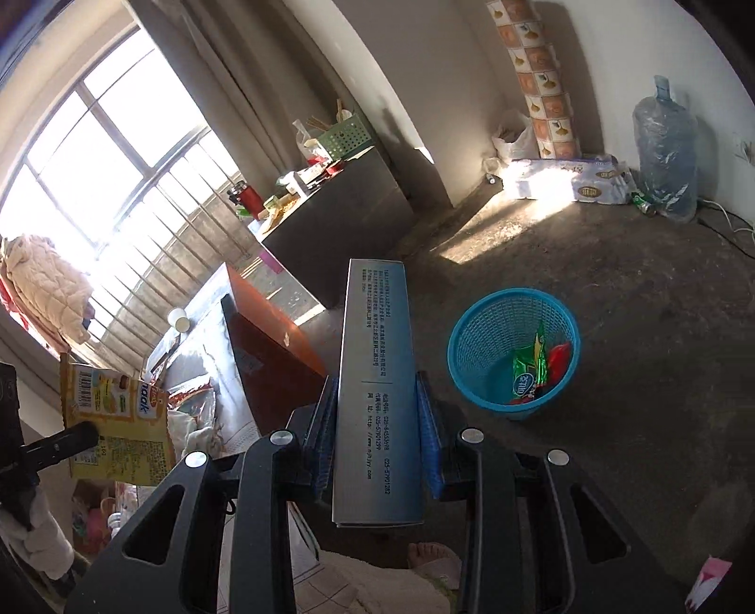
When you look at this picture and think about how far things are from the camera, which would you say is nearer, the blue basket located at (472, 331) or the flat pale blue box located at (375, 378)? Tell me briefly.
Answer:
Pretty sure it's the flat pale blue box.
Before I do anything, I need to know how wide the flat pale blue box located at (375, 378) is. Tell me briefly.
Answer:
About 2.8 centimeters.
